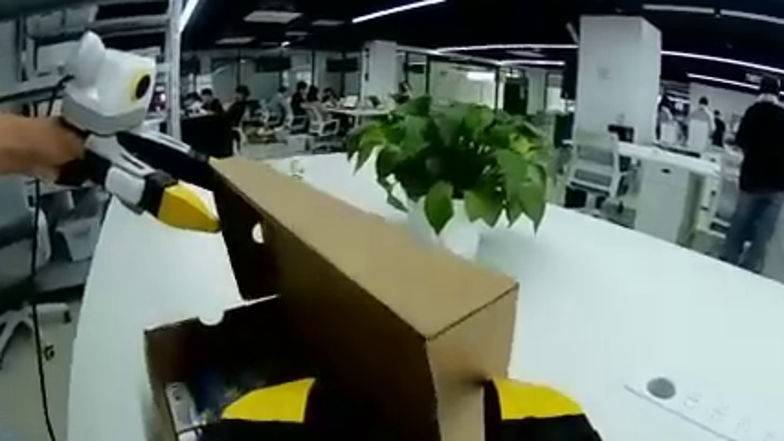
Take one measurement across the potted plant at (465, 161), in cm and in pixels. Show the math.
True size ≈ 25.3 cm
Opposite edges: (409, 211), (516, 116)
Size in the image = sqrt((516 - 409)^2 + (211 - 116)^2) = 143 px
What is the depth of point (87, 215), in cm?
181.3
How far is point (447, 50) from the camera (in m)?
6.00
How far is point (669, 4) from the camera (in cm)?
357.2
